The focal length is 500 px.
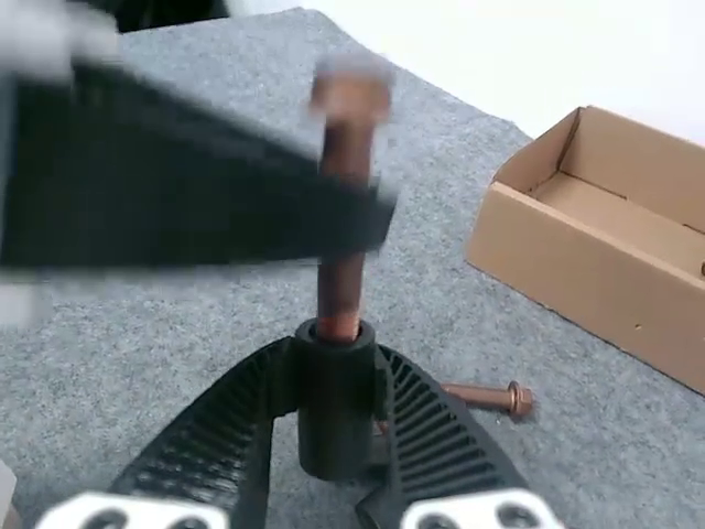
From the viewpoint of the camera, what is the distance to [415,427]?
0.10 meters

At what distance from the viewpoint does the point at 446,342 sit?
0.30 metres

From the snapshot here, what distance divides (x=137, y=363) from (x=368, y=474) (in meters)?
0.14

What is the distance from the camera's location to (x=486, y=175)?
44.8 centimetres

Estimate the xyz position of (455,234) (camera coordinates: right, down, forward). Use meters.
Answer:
(0.071, -0.024, 0.382)

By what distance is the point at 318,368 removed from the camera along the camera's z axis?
119 millimetres

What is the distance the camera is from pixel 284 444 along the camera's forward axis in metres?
0.25

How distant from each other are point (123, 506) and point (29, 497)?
19.2 cm

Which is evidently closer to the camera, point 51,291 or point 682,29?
point 51,291

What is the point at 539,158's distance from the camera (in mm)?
409

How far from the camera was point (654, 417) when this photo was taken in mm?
285

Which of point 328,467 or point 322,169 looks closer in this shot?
point 322,169

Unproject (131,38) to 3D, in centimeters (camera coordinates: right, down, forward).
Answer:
(-26.4, -25.9, 56.8)

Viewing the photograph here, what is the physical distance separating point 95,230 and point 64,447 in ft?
0.63

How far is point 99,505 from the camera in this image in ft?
0.23

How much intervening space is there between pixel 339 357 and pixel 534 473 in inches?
7.19

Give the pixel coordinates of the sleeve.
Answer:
(334,392)

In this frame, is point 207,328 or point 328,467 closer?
point 328,467
